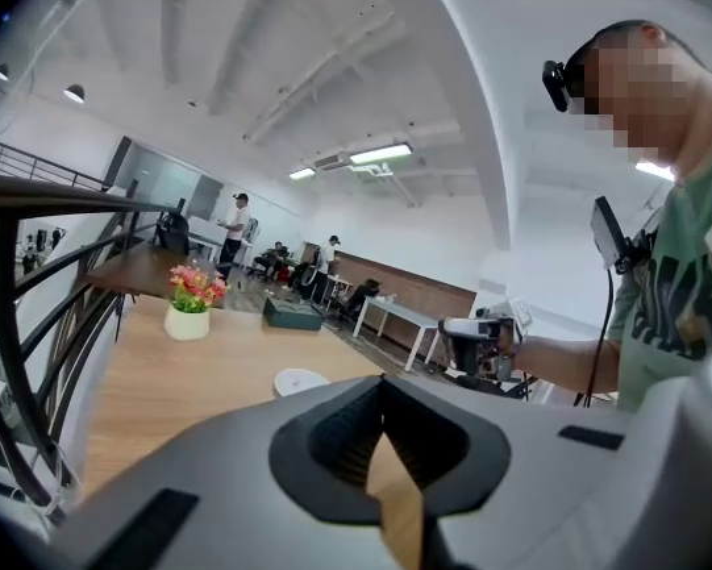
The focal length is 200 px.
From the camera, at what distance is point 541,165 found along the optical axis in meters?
1.751

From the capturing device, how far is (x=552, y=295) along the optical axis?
199.3 cm

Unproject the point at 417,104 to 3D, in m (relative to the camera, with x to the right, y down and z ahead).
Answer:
(0.760, -2.393, 1.957)

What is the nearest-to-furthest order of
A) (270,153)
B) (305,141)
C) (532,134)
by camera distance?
(532,134) < (305,141) < (270,153)

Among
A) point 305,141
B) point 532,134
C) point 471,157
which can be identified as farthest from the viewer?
point 305,141

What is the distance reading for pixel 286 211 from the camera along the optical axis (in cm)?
586.7

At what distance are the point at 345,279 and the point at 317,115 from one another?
358.9 centimetres

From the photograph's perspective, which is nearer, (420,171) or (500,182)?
(500,182)

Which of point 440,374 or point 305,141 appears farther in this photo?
point 305,141

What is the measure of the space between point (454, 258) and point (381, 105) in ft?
8.887

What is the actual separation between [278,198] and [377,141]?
3.744 meters

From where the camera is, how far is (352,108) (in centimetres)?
246.2

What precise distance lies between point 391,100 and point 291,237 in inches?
195.20

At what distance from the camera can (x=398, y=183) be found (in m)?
3.189

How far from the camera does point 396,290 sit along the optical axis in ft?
12.781

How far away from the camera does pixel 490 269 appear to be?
2484mm

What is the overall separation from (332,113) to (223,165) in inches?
142.16

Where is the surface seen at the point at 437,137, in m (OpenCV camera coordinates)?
(1.135, -2.136, 2.277)

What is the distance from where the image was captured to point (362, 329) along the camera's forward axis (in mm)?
3993

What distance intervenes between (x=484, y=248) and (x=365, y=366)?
3.054 meters

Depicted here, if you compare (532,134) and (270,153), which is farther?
(270,153)

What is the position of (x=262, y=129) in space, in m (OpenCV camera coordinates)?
(-2.190, -3.436, 3.568)

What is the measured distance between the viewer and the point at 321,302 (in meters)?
4.849
